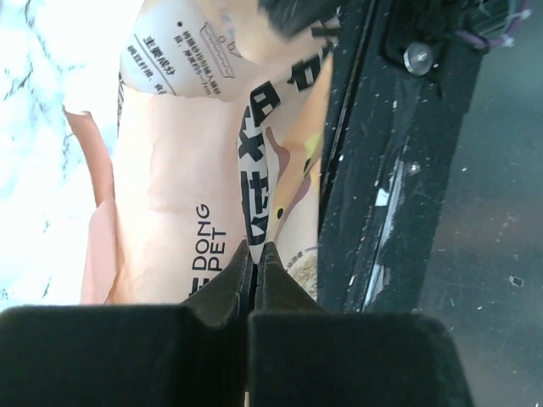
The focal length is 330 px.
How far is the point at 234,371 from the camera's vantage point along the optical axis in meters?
0.060

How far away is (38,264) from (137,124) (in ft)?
0.431

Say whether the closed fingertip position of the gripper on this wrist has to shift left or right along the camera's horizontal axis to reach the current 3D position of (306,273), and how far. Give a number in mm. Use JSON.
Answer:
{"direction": "right", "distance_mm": 27}

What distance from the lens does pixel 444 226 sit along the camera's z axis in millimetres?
326

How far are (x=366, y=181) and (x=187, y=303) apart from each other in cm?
24.3

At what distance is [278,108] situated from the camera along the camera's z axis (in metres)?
0.117

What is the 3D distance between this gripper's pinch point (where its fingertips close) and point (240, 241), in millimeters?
10

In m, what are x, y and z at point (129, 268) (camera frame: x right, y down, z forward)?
(-0.066, 0.028, 0.151)

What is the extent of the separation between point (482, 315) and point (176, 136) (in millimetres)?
369

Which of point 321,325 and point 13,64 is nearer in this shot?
point 321,325

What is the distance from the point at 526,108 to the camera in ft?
1.162

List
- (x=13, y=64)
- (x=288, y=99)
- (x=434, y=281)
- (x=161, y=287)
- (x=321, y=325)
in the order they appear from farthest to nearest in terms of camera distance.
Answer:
(x=434, y=281) → (x=13, y=64) → (x=161, y=287) → (x=288, y=99) → (x=321, y=325)

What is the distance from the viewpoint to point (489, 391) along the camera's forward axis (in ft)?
1.203

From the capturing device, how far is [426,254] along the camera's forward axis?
1.052 ft

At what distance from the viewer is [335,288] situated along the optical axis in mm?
291

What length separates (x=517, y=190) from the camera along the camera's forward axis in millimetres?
359

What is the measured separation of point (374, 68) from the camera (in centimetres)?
29.1

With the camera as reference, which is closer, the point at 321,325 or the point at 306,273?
the point at 321,325

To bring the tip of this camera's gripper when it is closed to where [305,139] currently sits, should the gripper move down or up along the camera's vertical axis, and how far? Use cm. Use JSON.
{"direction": "up", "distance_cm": 4.7}

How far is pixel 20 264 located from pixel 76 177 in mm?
64

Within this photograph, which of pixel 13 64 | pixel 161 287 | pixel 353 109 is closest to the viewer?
pixel 161 287

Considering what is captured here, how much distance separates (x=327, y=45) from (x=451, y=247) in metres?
0.283

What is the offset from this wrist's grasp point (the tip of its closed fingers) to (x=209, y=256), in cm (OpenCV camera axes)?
(-2.3, 0.3, 0.1)

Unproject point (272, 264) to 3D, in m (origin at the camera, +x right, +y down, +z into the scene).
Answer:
(0.000, 0.019, 0.113)

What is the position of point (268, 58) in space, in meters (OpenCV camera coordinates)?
(-0.002, -0.054, 0.120)

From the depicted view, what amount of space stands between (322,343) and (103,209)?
149mm

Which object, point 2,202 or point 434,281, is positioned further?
point 434,281
